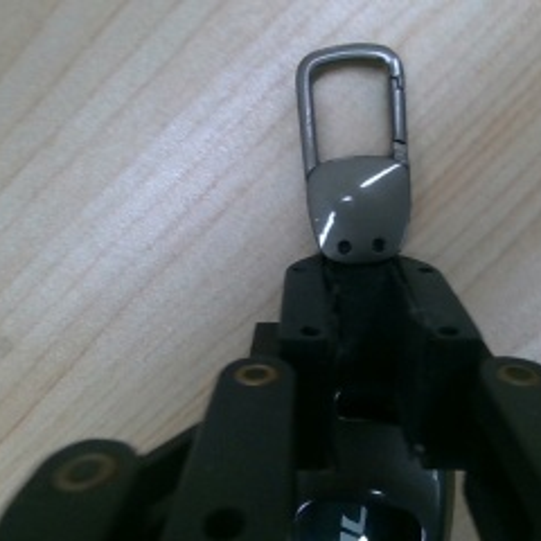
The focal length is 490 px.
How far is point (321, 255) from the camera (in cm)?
9.1
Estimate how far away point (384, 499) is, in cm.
8.4
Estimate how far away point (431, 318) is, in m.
0.075
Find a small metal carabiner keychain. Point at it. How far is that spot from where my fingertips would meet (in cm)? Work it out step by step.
Where the fingertips would meet: at (353, 298), depth ≈ 11.2 cm
Small metal carabiner keychain: at (357, 185), depth ≈ 8.4 cm
Forward = object depth - fingertip depth = 8.4 - 11.2 = -2.8 cm
Right of the fingertips ≈ -0.2 cm
Down from the fingertips ≈ -2.1 cm
Straight-line distance = √(forward² + right² + down²) = √((-2.8)² + (-0.2)² + (-2.1)²) = 3.5 cm
